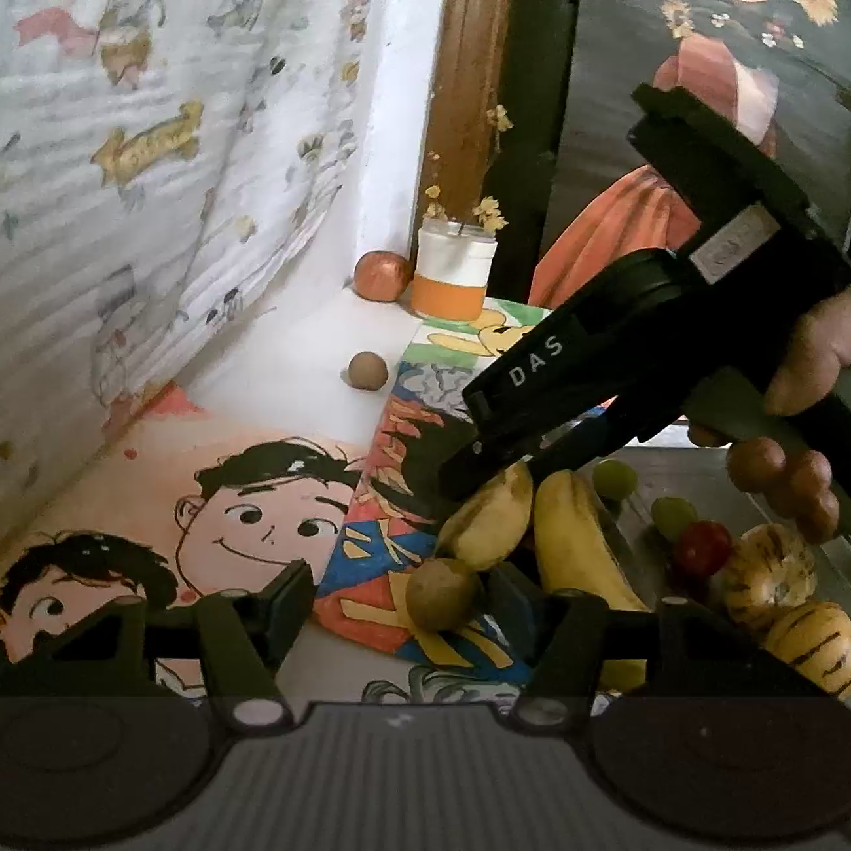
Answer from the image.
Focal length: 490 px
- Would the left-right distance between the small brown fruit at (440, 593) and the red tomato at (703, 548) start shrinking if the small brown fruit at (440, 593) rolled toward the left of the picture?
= no
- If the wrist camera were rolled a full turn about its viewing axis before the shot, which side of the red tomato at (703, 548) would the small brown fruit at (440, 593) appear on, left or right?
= left
